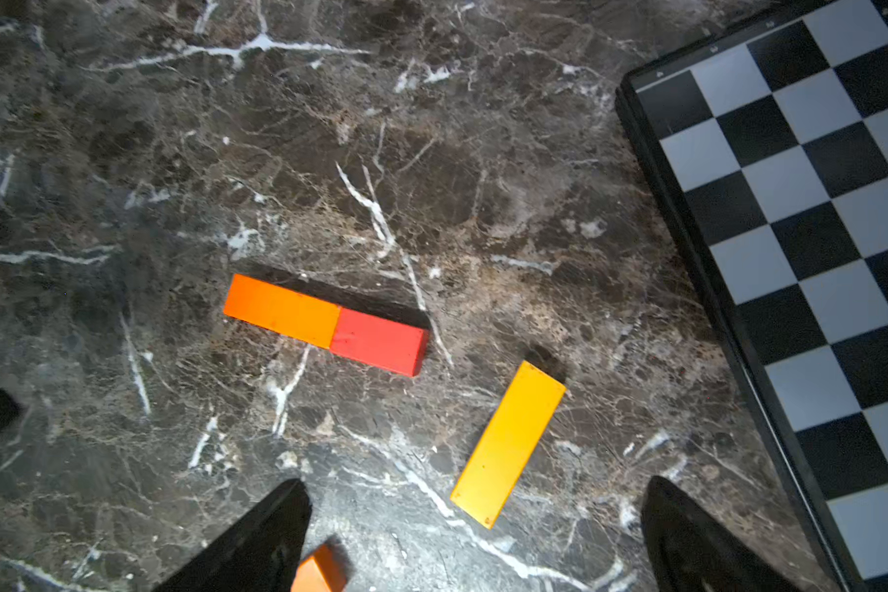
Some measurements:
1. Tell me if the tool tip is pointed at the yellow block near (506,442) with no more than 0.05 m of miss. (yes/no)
no
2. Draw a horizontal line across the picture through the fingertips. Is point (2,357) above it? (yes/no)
Yes.
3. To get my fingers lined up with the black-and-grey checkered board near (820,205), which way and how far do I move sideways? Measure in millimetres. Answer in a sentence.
I need to move sideways to line up with the black-and-grey checkered board near (820,205), and the move is 184 mm right.
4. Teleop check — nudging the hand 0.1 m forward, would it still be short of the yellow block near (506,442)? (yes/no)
no
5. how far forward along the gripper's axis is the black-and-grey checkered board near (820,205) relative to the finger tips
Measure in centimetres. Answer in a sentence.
In the gripper's forward direction, the gap from the tips to the black-and-grey checkered board near (820,205) measures 11.7 cm.
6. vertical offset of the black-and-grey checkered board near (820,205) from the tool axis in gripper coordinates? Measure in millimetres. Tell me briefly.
Go 53 mm up.
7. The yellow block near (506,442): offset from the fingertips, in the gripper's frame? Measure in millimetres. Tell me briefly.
It's 21 mm right, 71 mm down and 82 mm forward.
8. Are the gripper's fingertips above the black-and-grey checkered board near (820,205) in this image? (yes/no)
No.
